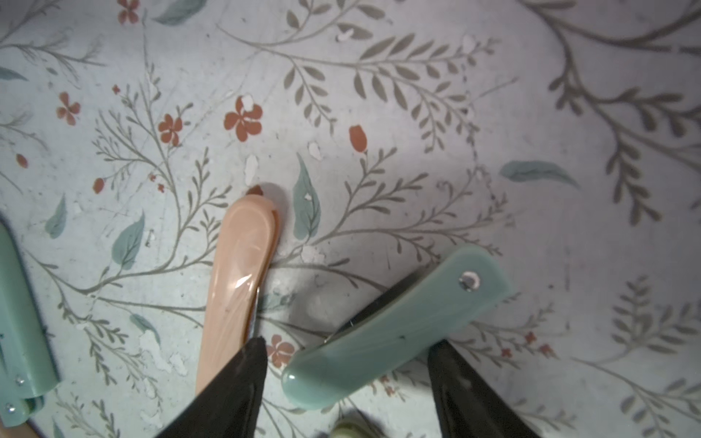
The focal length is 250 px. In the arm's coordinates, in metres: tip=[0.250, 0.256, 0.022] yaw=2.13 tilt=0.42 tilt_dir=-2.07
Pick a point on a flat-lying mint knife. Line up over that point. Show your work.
Flat-lying mint knife: at (444, 295)
Going straight down, the gripper lands at: (348, 354)
Error right in the image ≈ 0.033 m
Error up in the image ≈ 0.025 m
Image right, in the arm's axes = (cos(yaw), sin(yaw)) = (cos(2.13), sin(2.13)) = (-0.531, 0.848)
Image up, in the arm's axes = (-sin(yaw), cos(yaw)) = (-0.848, -0.531)
Move = error right · image right + error up · image up = 0.033 · (-0.531, 0.848) + 0.025 · (-0.848, -0.531) = (-0.039, 0.015) m
New position = tip + move = (0.250, 0.256) + (-0.039, 0.015) = (0.211, 0.271) m
Length of the move = √((-0.039)² + 0.015²) = 0.042 m
Lined up to begin with (within 0.02 m)? 0.042 ≥ 0.02, so no
